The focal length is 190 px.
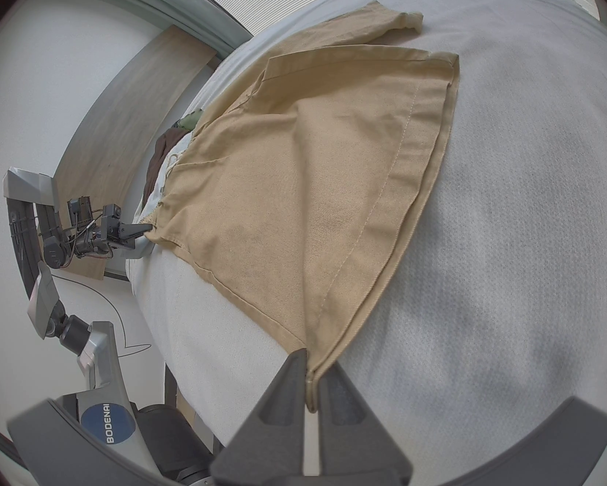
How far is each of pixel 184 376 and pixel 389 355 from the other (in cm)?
24.6

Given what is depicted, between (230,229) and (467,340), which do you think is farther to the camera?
(230,229)

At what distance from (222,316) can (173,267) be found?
17.1 centimetres

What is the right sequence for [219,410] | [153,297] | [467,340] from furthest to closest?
[153,297] → [219,410] → [467,340]

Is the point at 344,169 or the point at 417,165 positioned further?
the point at 344,169

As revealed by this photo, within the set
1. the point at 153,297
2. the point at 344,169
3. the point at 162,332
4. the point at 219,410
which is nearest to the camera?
the point at 344,169

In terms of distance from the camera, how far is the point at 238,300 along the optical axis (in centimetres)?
14.4

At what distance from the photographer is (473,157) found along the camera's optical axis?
2.89 inches

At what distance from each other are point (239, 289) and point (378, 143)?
142mm

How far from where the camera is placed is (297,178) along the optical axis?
0.143 metres

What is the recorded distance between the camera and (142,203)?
1.590 feet

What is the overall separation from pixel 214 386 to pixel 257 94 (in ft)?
1.037

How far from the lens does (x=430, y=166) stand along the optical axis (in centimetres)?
8.3

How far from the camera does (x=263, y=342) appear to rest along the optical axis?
12.5 centimetres

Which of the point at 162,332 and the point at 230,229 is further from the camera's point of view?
the point at 162,332

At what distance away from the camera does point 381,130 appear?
104mm

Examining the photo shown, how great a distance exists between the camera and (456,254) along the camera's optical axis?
71 mm

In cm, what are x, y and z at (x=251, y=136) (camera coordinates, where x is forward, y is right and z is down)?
(20.0, -6.1, -12.3)

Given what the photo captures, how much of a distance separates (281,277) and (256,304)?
0.029 meters

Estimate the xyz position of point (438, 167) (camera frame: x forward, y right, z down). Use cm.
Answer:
(8.2, 7.0, -4.0)

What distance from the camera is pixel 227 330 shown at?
0.152 m

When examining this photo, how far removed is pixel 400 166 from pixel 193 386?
284mm

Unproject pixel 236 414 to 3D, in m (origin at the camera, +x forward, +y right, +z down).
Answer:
(0.122, -0.059, 0.146)
